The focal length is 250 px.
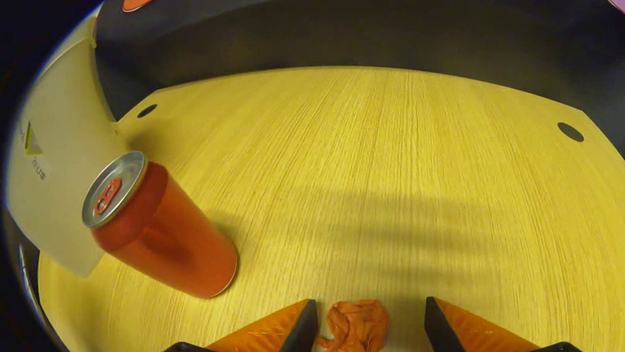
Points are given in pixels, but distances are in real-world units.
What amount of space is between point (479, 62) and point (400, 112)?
23.8 cm

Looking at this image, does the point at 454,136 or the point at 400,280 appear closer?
the point at 400,280

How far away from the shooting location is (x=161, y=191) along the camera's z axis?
10.8cm

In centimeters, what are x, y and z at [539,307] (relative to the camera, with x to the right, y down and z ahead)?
(16.4, 11.0, 9.9)

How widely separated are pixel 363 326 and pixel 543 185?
0.246 m

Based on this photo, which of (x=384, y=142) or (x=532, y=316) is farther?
(x=384, y=142)

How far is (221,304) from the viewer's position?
0.509 feet

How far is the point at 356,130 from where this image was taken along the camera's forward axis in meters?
0.280

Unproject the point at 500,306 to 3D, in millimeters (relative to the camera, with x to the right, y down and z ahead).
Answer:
(128, 104, 113)

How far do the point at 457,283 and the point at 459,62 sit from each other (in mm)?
430

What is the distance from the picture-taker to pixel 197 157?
0.292m

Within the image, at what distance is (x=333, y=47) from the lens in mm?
410

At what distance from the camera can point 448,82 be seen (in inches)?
14.40

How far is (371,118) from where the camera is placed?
11.67 inches

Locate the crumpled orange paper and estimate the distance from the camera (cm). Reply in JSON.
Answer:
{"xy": [357, 327], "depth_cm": 12.3}

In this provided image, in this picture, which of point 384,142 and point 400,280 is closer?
point 400,280

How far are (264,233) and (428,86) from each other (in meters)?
0.356

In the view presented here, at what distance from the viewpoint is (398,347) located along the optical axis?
0.113 meters

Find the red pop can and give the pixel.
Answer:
[159,228]
